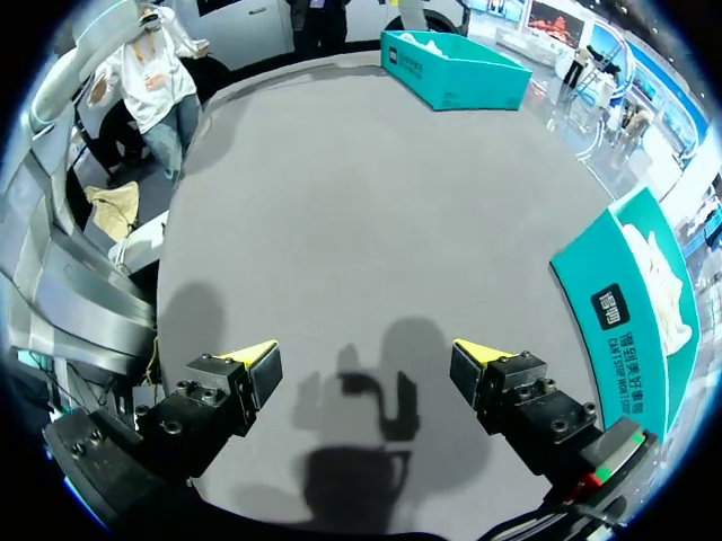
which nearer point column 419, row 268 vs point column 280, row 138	Point column 419, row 268.
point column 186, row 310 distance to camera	11in.
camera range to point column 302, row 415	9in.
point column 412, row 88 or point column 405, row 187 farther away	Point column 412, row 88.
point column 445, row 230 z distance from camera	12in.
